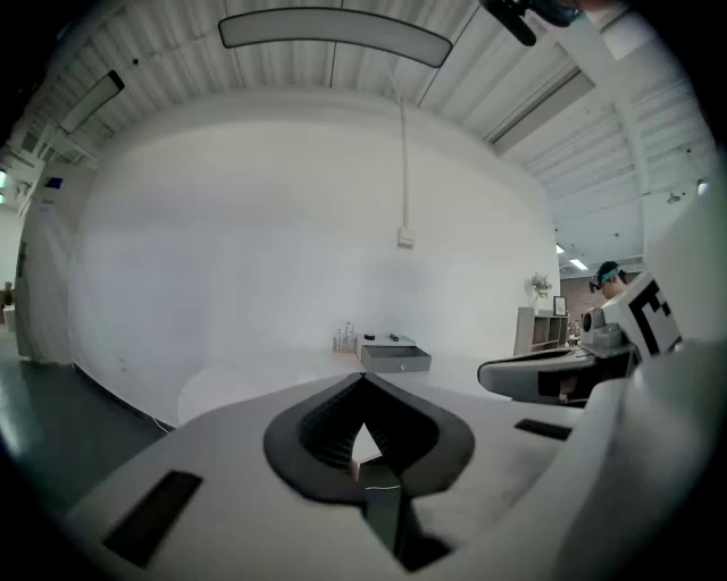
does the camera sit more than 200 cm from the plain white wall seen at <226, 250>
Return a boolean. False
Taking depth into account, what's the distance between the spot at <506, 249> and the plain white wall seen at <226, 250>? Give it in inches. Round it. 69
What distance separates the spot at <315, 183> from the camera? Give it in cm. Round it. 79
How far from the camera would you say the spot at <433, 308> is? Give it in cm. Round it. 88
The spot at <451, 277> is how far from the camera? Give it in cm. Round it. 91
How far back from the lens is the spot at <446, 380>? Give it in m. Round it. 0.51
